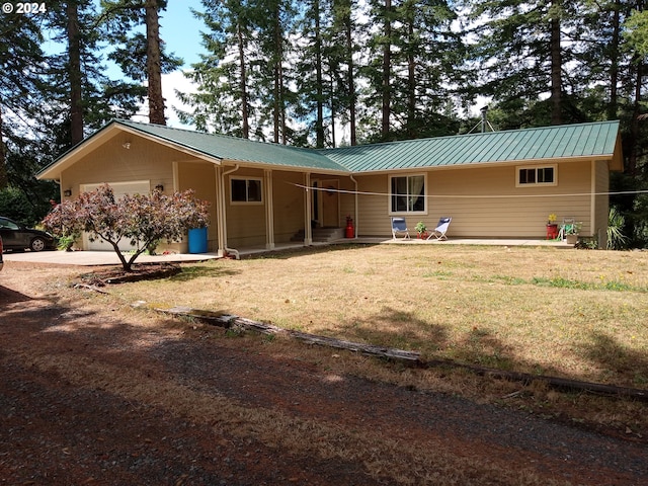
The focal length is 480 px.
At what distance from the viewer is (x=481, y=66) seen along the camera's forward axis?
940 inches

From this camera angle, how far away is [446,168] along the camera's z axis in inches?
588

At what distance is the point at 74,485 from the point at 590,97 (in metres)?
24.2

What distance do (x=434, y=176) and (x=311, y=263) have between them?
691cm

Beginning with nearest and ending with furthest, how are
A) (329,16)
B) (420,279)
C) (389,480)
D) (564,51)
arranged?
(389,480) → (420,279) → (564,51) → (329,16)

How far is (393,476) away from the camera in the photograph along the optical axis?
247 cm

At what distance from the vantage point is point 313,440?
286cm

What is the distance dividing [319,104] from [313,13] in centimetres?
490

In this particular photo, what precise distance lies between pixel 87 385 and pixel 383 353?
7.99 feet

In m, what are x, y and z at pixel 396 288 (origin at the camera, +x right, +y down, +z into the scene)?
(1.11, 0.69, 7.39)

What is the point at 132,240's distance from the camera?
8727 mm

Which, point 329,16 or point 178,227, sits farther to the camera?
point 329,16

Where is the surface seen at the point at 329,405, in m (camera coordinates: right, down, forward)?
(0.04, 1.14, 3.40)

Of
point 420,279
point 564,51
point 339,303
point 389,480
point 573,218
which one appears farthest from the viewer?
point 564,51

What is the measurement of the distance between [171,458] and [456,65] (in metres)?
25.1

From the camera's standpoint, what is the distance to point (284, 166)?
13414 millimetres

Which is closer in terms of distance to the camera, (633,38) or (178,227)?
(178,227)

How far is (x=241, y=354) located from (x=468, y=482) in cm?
262

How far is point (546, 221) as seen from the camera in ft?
45.9

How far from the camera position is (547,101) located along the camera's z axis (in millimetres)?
21750

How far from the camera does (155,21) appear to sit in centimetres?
1731

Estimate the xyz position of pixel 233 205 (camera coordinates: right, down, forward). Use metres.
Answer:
(-2.61, -1.09, 13.90)
